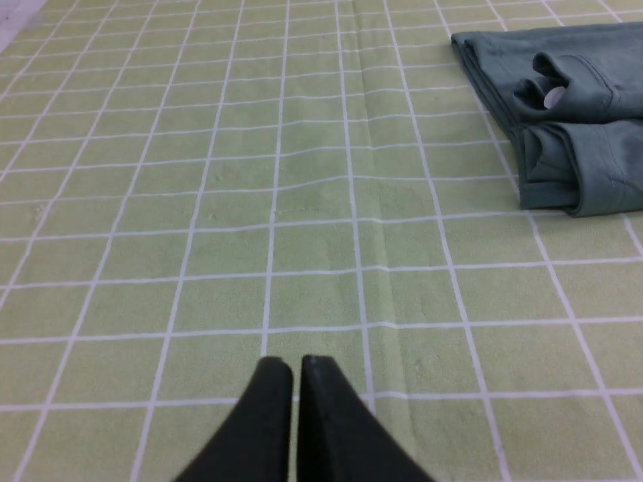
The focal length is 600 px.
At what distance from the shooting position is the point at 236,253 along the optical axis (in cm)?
33.4

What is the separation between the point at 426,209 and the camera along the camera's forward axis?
354 millimetres

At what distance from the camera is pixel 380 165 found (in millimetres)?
392

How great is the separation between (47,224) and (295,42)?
0.29 meters

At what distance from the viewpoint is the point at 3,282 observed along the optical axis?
324 mm

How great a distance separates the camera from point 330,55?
1.717 ft

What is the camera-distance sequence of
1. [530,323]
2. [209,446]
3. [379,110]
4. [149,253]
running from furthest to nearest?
1. [379,110]
2. [149,253]
3. [530,323]
4. [209,446]

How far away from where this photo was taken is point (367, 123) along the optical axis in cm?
43.4

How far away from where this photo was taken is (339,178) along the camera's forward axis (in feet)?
1.25

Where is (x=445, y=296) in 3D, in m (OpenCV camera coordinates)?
(0.060, 0.028, 0.301)

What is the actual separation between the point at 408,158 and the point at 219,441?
13.00 inches

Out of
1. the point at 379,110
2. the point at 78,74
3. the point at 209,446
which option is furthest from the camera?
the point at 78,74

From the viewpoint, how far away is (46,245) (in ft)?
1.14

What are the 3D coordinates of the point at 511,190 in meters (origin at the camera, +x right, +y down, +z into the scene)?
(0.111, -0.030, 0.363)

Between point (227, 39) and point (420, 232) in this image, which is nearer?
point (420, 232)

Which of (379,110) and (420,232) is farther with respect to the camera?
(379,110)

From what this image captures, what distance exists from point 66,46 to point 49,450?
0.46m

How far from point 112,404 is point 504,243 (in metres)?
0.21

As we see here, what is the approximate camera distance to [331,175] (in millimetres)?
384

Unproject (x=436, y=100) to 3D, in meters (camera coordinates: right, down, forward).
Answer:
(0.084, -0.103, 0.452)

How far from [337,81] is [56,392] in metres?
0.32

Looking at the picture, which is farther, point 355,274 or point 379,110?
point 379,110

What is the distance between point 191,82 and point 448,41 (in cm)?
22.1
